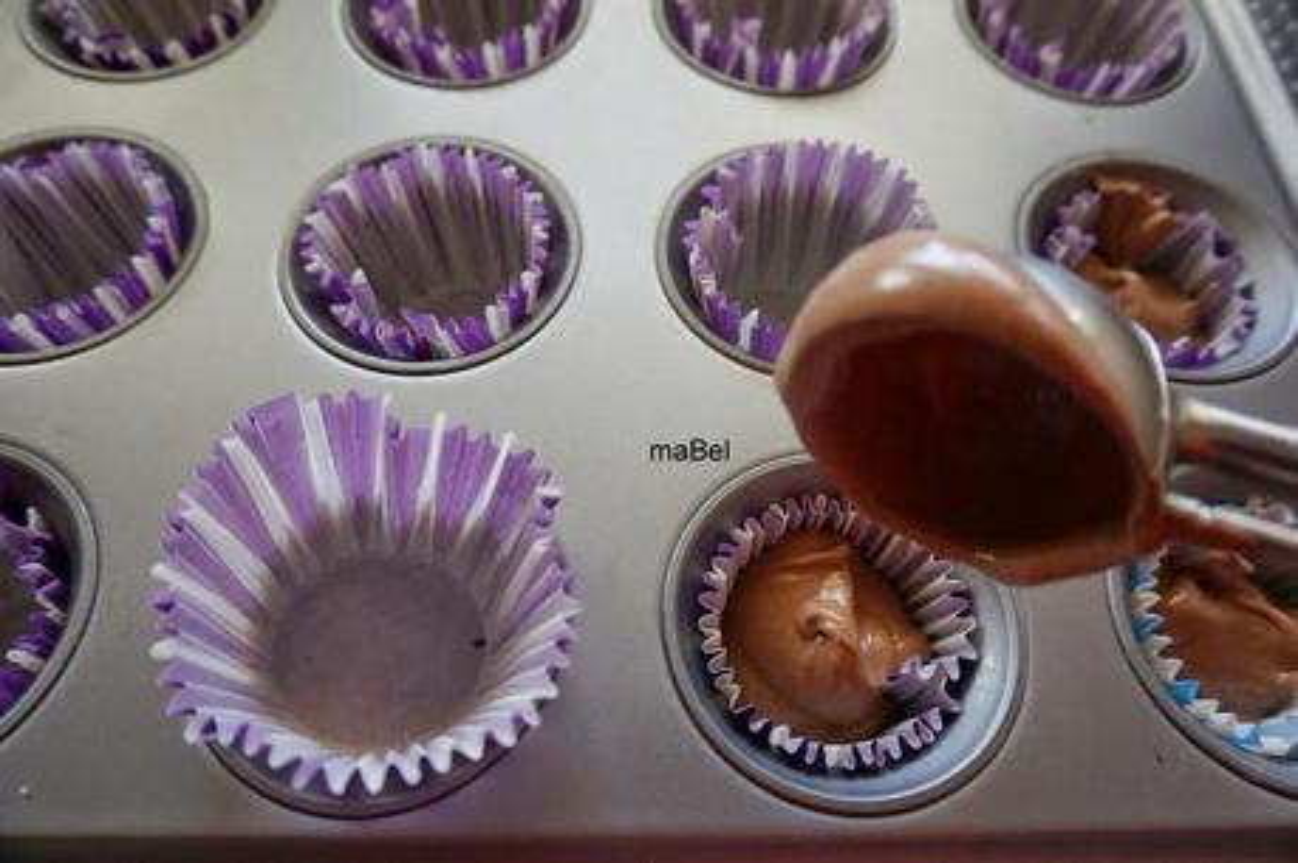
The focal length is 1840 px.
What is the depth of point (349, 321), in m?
0.35
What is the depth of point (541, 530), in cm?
31.6
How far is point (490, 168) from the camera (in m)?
0.37
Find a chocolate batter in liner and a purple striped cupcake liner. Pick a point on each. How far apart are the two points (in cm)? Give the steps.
Chocolate batter in liner: pixel (914, 595), depth ≈ 33.5 cm
Purple striped cupcake liner: pixel (363, 598), depth ≈ 33.7 cm
Difference in the image plane ≈ 10.1 cm
Depth difference = 33.7 - 33.5 = 0.2 cm
Distance = sqrt(difference in the image plane^2 + depth difference^2) = sqrt(10.1^2 + 0.2^2) = 10.1 cm
